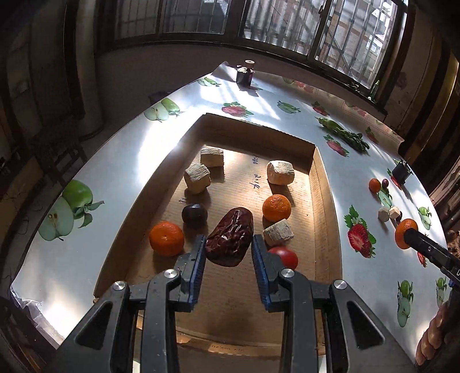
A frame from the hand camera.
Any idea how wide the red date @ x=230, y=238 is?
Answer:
roughly 2.5 cm
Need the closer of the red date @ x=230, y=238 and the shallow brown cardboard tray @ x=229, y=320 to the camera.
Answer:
the red date
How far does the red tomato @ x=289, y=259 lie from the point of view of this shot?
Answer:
roughly 14.8 cm
